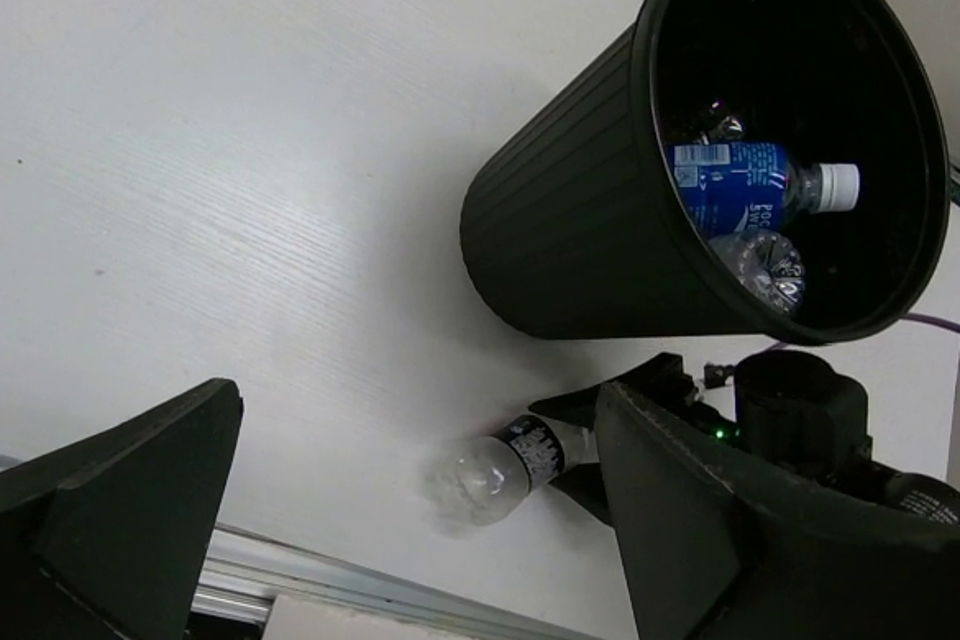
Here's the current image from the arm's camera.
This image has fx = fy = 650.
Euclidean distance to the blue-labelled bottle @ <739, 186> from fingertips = 0.332 metres
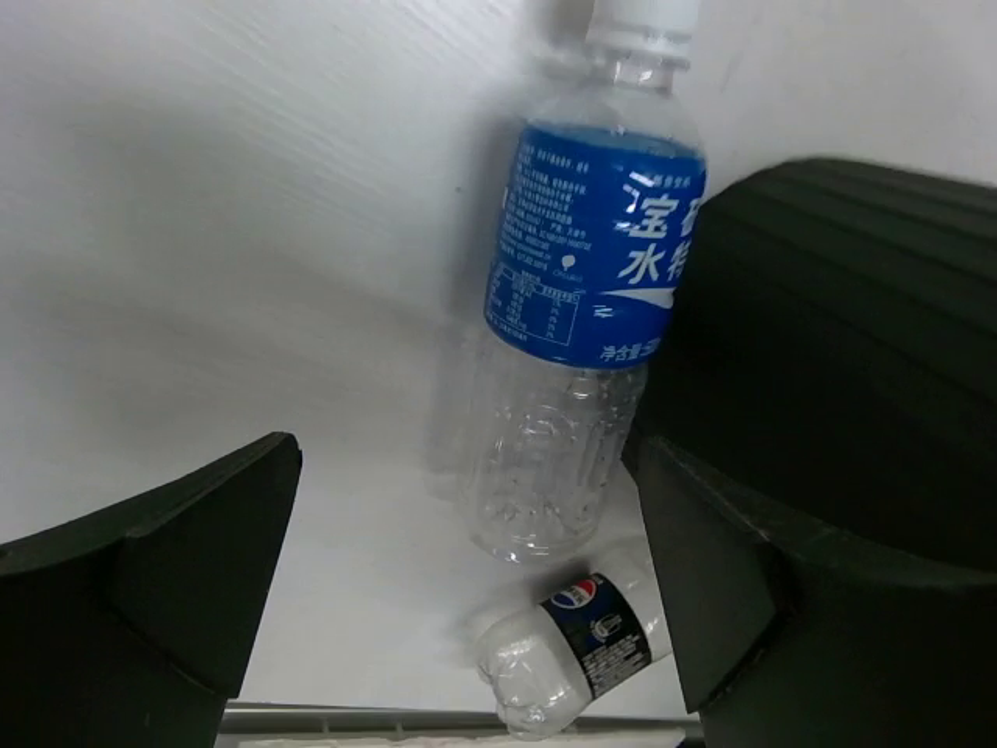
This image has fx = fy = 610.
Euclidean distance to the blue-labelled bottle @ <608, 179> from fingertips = 0.087 metres
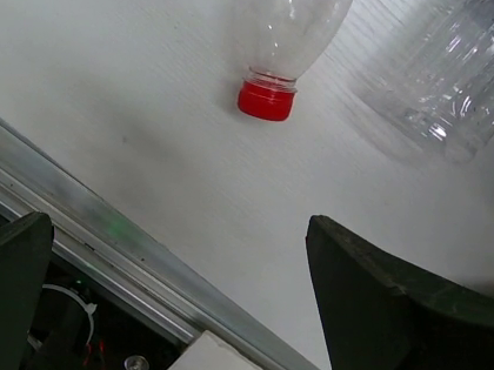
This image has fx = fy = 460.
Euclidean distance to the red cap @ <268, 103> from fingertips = 0.133 metres
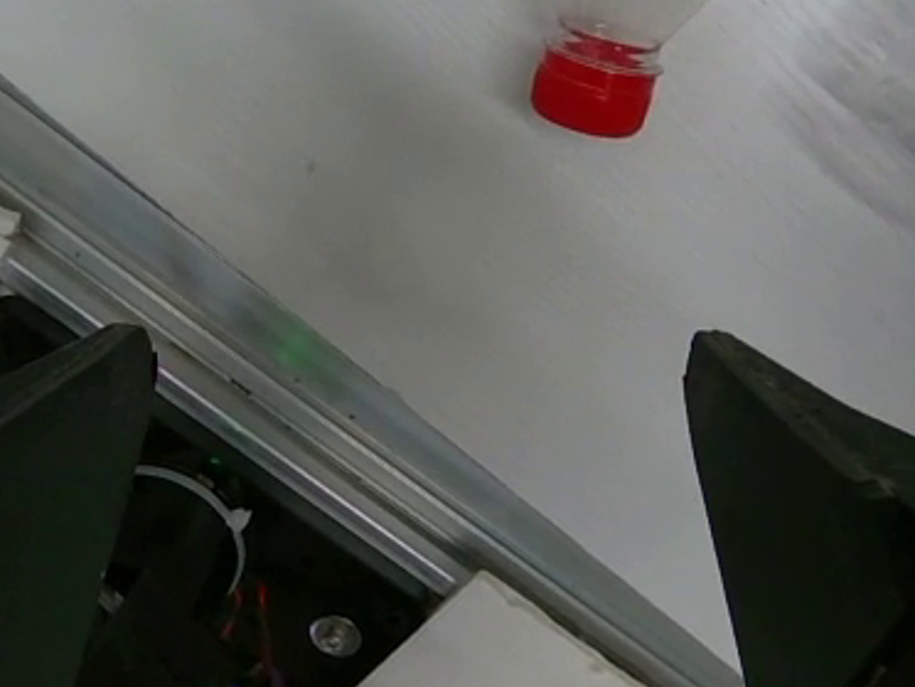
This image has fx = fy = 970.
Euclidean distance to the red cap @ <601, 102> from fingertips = 0.119 metres
